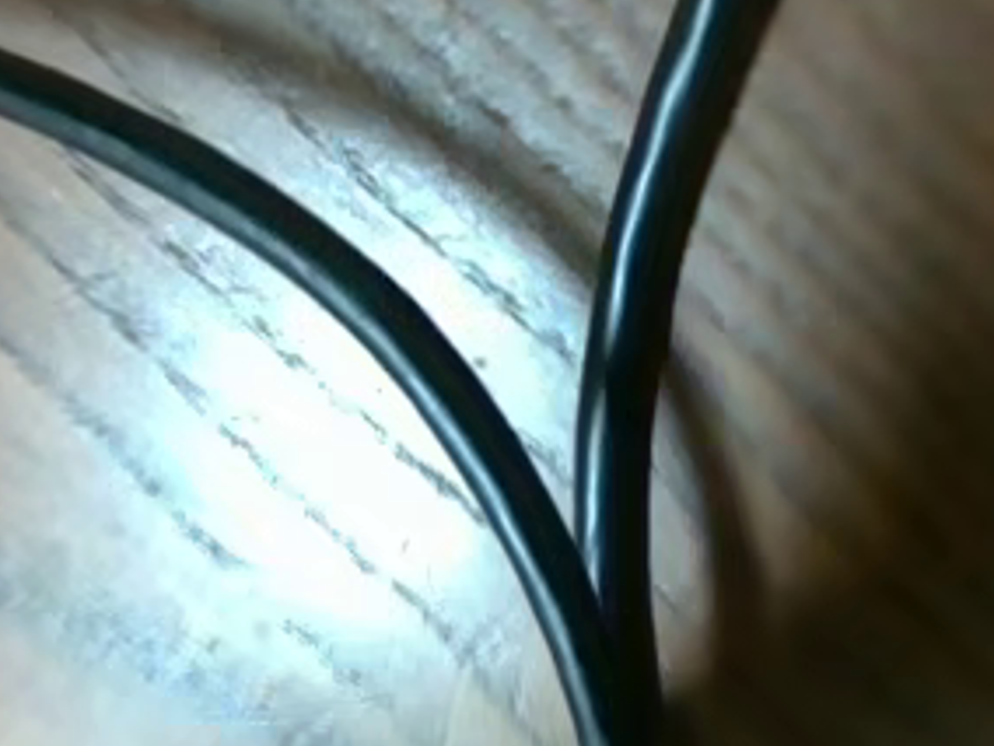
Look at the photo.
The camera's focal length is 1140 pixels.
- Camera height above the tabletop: 8.6 cm
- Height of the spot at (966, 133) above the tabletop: 0.0 cm
